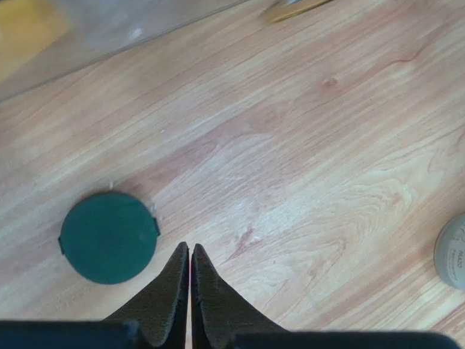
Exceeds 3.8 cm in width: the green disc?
yes

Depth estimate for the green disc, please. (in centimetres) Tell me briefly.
Somewhere near 22 cm.

